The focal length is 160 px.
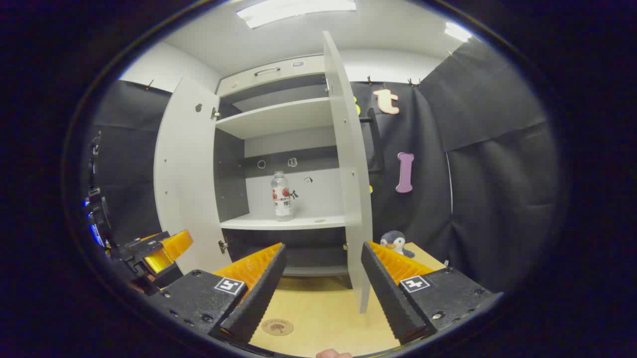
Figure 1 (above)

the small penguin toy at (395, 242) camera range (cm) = 54.2
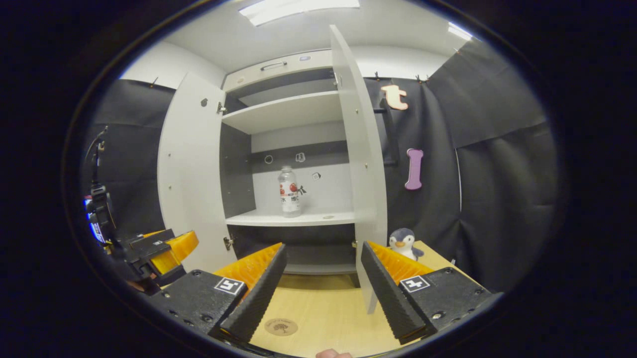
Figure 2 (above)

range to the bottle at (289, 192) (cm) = 56.8
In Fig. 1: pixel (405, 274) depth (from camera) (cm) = 7.9
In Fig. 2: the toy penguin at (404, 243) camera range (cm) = 52.1
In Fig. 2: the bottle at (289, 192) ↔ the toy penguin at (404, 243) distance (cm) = 50.3
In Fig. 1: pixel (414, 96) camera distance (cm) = 87.1
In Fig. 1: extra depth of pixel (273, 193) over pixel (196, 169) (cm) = 16.1
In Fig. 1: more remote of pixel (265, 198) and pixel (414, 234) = pixel (414, 234)
